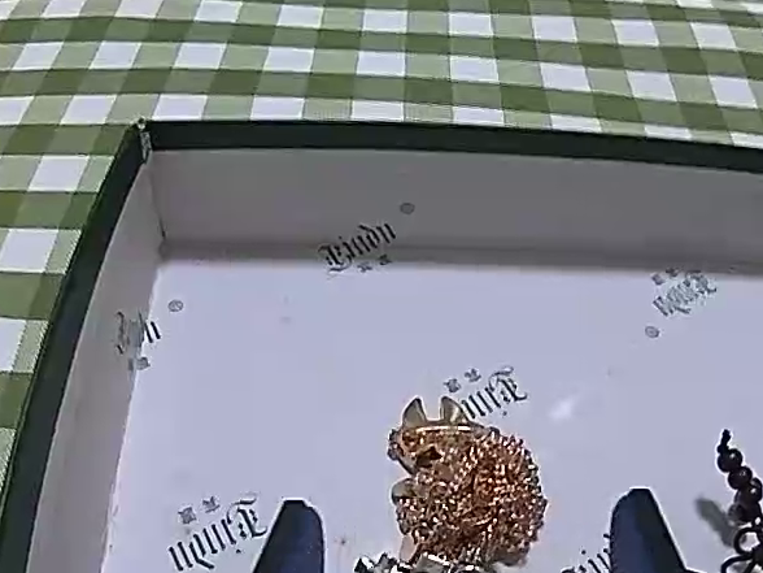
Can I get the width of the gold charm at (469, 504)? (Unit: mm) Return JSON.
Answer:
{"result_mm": 26}
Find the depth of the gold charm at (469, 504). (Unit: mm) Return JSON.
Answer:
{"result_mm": 139}
